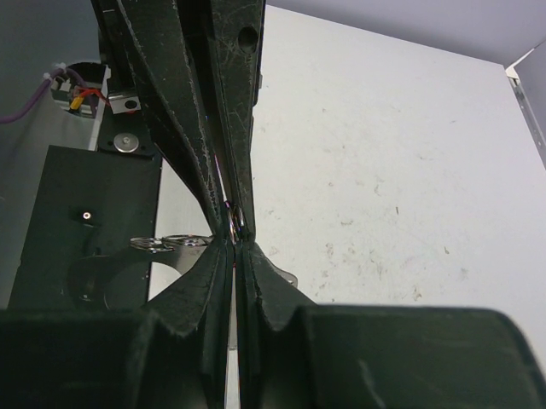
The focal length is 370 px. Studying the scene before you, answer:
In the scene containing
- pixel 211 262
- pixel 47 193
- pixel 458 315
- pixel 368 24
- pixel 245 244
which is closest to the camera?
pixel 458 315

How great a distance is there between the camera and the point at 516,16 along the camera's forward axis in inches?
29.75

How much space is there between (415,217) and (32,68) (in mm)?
573

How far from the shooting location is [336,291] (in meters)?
0.472

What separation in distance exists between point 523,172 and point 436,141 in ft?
0.616

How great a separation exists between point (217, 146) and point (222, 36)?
0.133 feet

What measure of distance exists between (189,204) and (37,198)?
0.170 m

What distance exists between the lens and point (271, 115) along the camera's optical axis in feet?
1.836

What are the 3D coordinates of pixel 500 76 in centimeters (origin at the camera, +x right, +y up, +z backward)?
(48.4, 27.5, -82.9)

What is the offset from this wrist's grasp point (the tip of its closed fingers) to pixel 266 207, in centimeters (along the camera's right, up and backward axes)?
(0.7, 1.4, -34.0)

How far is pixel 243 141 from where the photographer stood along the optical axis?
14.3cm

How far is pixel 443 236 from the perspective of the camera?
0.575 m

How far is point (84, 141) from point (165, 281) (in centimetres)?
20.3

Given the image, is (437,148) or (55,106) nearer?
(55,106)

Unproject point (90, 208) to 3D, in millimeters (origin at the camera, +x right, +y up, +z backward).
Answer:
(-207, -4, -402)

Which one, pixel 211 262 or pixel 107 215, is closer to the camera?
pixel 211 262

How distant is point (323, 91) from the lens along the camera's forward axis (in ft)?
2.038

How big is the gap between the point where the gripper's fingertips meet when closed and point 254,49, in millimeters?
77

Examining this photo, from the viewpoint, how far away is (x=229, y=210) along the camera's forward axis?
0.148 m

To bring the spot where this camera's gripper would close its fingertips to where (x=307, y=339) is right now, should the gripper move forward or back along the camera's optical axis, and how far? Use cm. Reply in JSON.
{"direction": "back", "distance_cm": 11.1}

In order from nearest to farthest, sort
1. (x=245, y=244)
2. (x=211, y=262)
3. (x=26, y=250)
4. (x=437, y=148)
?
(x=211, y=262) < (x=245, y=244) < (x=26, y=250) < (x=437, y=148)

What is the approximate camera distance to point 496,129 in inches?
29.17

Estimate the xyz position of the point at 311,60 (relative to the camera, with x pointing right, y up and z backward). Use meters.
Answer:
(0.066, 0.248, -0.645)

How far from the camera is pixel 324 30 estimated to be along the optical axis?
2.273ft

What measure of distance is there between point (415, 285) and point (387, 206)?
11.8 centimetres

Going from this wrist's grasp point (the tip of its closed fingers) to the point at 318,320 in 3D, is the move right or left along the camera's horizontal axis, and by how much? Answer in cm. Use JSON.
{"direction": "right", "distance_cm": 2.1}

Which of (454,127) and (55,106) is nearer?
(55,106)
